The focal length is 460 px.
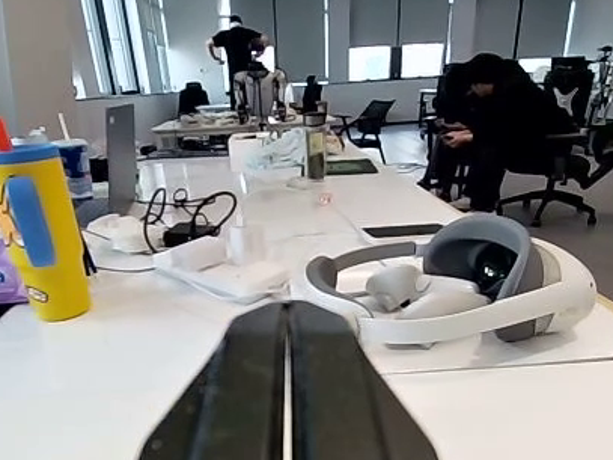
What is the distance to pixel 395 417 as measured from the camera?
0.204 ft

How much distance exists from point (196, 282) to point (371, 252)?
0.791 feet

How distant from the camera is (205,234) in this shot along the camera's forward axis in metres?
0.840

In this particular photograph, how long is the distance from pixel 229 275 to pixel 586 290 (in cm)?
40.5

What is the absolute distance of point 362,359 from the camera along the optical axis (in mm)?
71

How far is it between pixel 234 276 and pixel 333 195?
60.0cm

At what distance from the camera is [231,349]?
7.2 centimetres

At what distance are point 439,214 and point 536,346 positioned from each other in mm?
511

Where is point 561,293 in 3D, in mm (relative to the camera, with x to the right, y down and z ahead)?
(230, 59, 428)

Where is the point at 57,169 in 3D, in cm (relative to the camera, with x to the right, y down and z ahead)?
(-29.0, -7.0, 53.3)

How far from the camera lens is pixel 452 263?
1.876 feet

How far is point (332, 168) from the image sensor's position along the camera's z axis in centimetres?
153.4

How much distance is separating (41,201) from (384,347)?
0.416 metres

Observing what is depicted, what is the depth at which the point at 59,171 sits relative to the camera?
53.6 cm

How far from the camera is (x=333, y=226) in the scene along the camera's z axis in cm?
89.5

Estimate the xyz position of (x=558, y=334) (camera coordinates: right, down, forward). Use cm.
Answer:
(25.7, 10.8, 47.8)

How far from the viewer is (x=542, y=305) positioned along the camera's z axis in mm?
420
